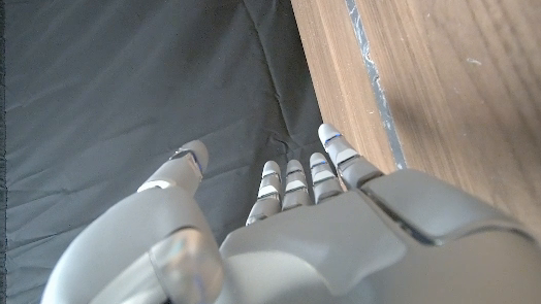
### what depth is the point at x=338, y=87 at
34.2 centimeters

### what depth is the point at x=382, y=60 at
20.6 centimeters

### what depth is the point at x=166, y=104 at
55.0 centimeters

